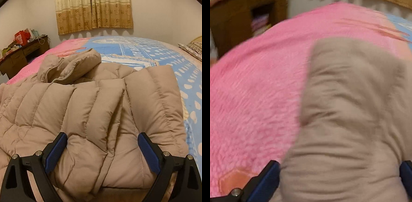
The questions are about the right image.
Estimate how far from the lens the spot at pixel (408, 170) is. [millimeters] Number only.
74
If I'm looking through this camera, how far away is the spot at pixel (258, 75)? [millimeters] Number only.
197
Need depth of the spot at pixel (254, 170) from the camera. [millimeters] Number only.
110
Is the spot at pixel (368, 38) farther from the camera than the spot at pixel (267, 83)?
yes
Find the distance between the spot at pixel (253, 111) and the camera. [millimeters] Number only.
152
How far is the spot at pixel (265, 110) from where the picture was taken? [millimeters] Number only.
153
